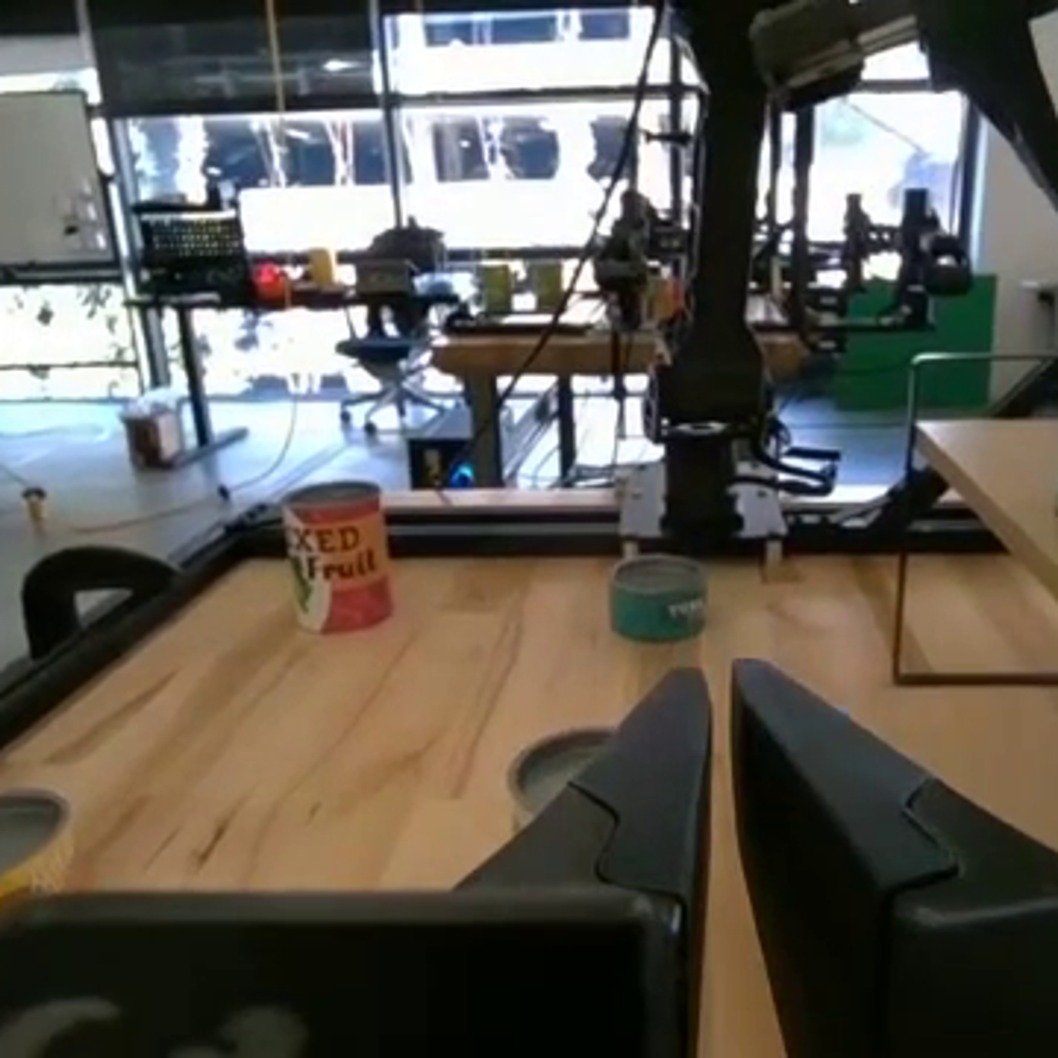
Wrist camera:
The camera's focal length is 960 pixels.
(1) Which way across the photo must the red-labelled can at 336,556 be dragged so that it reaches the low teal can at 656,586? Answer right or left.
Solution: right
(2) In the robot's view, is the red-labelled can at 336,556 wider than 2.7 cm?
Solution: yes
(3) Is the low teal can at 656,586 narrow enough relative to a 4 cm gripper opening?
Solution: no
